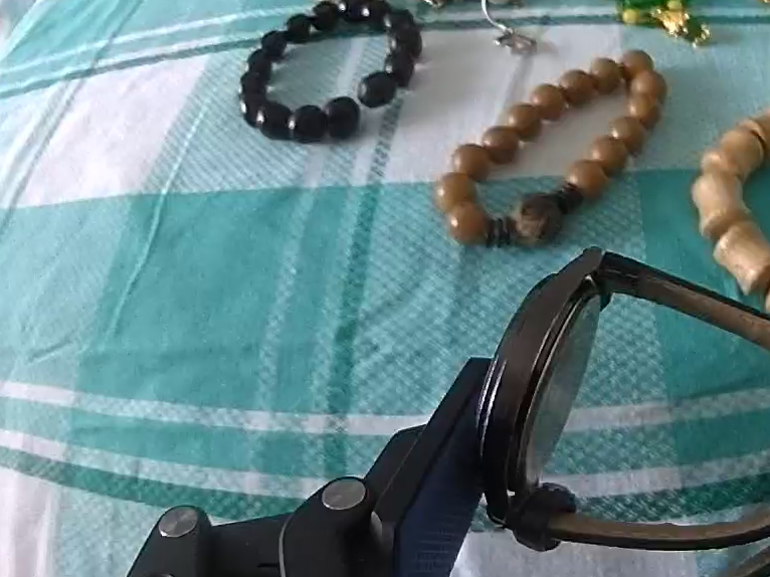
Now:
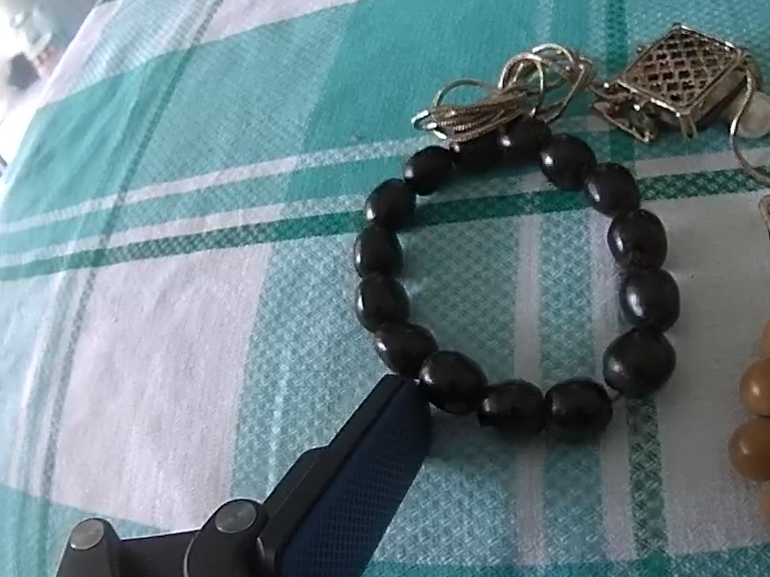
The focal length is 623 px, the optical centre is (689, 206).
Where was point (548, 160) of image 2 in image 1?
[367, 11]
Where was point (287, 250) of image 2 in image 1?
[220, 56]
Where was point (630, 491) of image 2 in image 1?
[372, 152]
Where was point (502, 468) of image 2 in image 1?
[307, 146]
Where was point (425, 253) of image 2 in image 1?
[295, 53]
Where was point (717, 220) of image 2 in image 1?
[459, 42]
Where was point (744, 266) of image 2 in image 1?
[469, 60]
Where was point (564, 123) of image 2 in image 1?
out of view
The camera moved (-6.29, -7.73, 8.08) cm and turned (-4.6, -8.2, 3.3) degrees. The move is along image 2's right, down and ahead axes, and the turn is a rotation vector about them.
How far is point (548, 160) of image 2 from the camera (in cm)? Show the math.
In image 1: (367, 11)
Lens distortion: too large to triangulate
Depth ≈ 13.6 cm
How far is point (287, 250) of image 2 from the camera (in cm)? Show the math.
In image 1: (220, 56)
Lens distortion: too large to triangulate
Depth ≈ 13.1 cm
